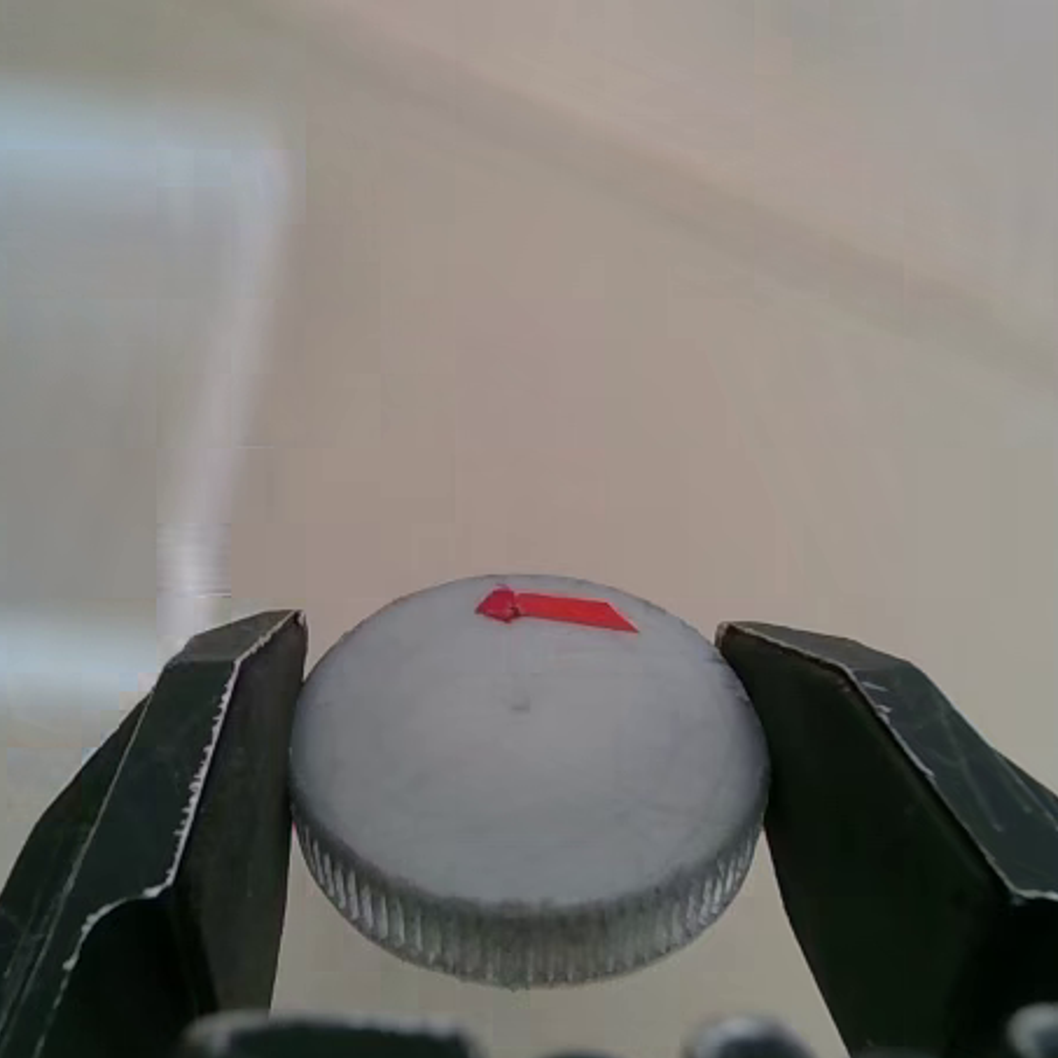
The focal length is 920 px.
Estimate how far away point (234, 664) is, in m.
0.076
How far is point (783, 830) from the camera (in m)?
0.084
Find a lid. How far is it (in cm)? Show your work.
Position in the image: (526, 771)
Edge pixels: (293, 781), (767, 781)
Size in pixels = 767 - 293 = 474 px
Actual size: about 4.3 cm
Distance from the camera = focal length * actual size / size in pixels = 920 * 4.3 / 474 = 8.3 cm
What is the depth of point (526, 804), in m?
0.077
